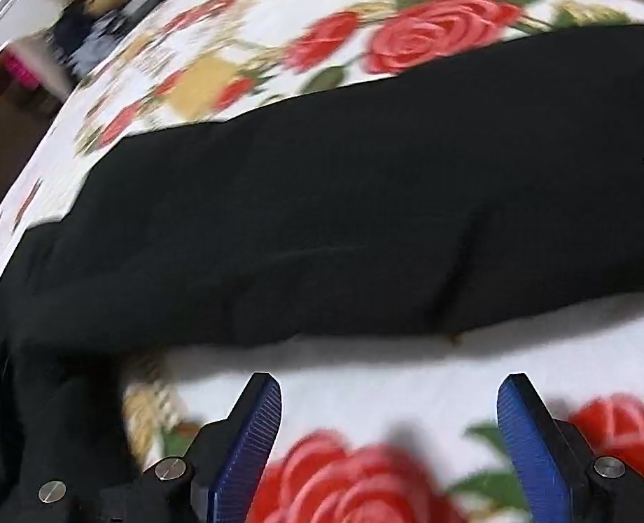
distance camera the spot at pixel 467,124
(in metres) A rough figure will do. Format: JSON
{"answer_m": 0.16}
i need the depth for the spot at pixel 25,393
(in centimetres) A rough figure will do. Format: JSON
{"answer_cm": 25}
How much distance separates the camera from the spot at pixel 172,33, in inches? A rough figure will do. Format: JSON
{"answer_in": 28}
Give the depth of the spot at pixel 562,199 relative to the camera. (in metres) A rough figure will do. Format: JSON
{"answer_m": 0.12}
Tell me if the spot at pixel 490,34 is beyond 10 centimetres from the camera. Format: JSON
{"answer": true}
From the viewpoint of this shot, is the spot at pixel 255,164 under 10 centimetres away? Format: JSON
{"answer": false}
